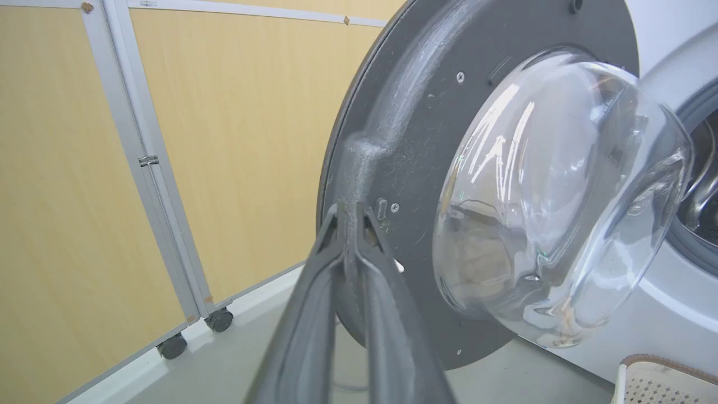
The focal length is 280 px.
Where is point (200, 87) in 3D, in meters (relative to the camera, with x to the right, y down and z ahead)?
(-0.329, -0.224, 0.570)

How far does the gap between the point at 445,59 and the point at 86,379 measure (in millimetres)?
879

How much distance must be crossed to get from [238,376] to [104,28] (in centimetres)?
75.4

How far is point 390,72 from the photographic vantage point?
0.655 ft

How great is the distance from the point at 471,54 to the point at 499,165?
0.086 metres

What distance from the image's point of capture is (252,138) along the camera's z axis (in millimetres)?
678

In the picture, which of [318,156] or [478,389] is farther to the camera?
[318,156]

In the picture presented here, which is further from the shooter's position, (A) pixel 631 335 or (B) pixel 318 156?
(B) pixel 318 156

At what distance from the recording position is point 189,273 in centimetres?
66.0

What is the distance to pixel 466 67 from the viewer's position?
0.669 ft

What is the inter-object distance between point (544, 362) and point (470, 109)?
70.1 centimetres

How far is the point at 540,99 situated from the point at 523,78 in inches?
0.87

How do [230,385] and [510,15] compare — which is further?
[230,385]

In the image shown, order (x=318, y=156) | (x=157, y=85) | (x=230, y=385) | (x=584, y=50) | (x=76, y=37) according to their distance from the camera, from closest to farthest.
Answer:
(x=584, y=50) → (x=76, y=37) → (x=157, y=85) → (x=230, y=385) → (x=318, y=156)

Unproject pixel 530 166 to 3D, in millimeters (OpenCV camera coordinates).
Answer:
(134, -22, 210)

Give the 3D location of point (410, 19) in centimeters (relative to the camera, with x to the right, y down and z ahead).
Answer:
(3.9, -12.8, 19.9)

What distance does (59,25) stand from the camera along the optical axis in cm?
40.2

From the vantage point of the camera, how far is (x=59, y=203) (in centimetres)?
46.2

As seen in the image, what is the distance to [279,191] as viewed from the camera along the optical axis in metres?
0.771

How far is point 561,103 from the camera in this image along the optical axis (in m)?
0.215

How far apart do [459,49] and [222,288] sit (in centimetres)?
77.6

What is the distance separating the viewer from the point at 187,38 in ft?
1.733

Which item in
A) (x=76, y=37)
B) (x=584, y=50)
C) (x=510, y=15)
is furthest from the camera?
(x=76, y=37)
